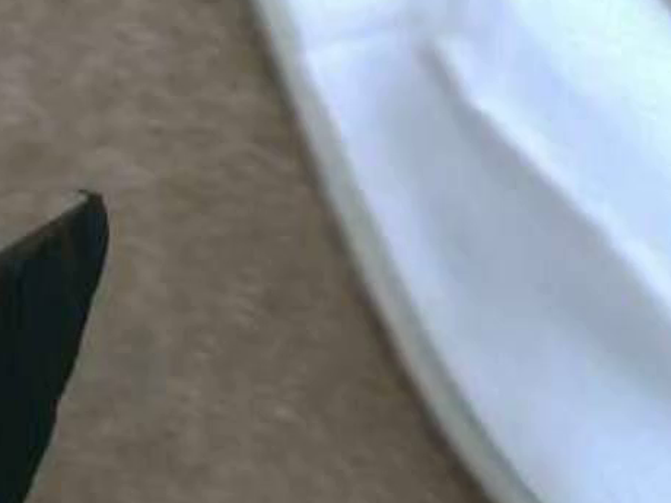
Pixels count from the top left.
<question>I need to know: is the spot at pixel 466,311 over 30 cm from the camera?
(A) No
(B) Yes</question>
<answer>(A)</answer>
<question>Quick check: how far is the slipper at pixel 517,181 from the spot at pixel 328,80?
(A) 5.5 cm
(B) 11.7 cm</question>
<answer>(A)</answer>
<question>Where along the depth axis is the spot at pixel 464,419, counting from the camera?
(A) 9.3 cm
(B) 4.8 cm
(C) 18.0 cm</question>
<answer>(C)</answer>
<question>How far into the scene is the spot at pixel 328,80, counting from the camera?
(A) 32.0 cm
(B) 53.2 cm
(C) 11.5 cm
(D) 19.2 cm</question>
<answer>(D)</answer>
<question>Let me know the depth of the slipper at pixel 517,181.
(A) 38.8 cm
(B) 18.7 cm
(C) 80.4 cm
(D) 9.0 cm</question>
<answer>(B)</answer>
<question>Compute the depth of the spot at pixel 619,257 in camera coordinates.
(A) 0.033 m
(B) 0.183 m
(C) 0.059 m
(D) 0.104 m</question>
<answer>(B)</answer>
